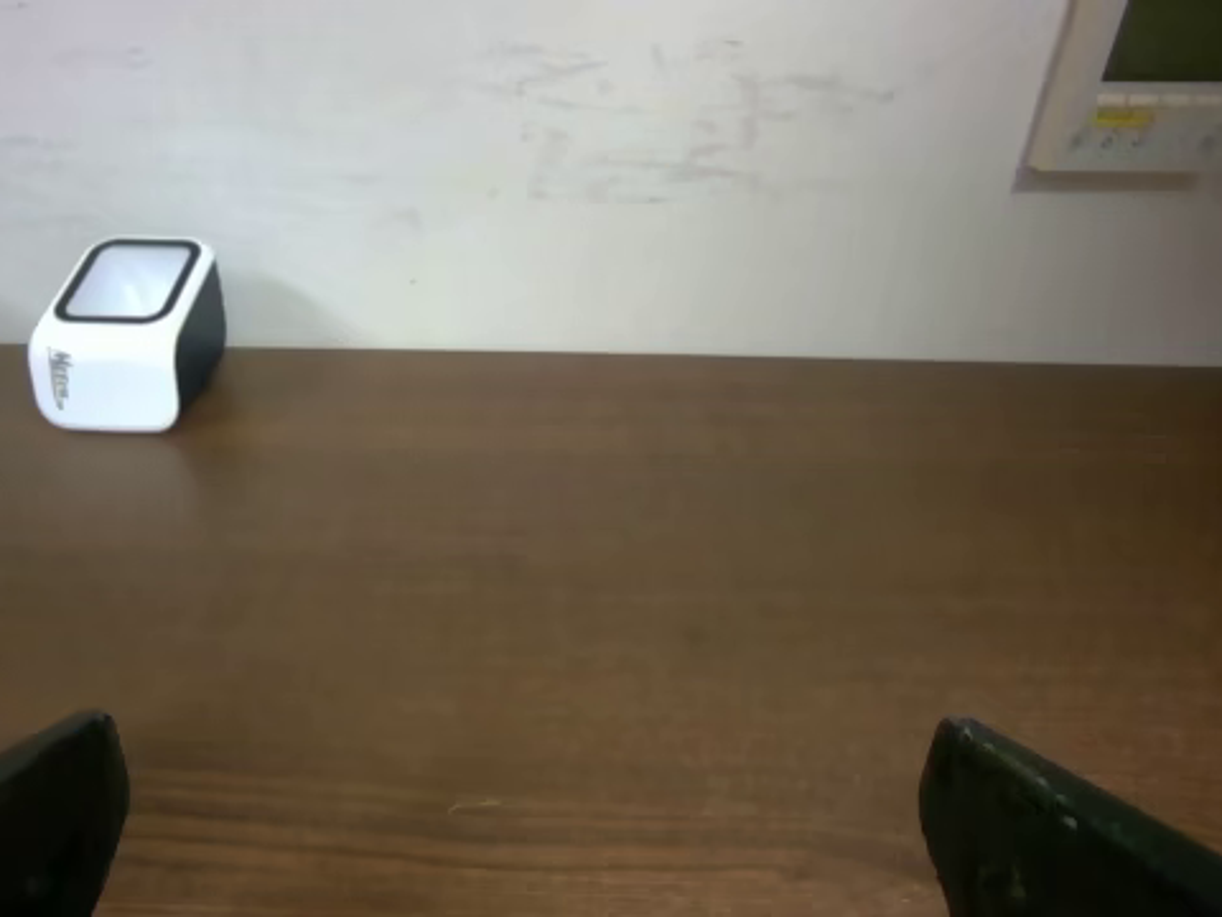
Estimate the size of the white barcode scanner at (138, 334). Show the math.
Real size ≈ 11.9 cm
Edges: (34, 334), (225, 334)
Size in the image = 225 − 34 = 191 px
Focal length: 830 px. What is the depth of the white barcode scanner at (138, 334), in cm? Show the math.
Depth = focal length × real size / size in the image = 830 × 11.9 / 191 = 51.7 cm
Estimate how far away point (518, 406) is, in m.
0.551
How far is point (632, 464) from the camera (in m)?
0.486
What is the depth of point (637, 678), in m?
0.337
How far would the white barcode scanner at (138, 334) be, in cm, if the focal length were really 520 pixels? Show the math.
Depth = focal length × real size / size in the image = 520 × 11.9 / 191 = 32.4 cm
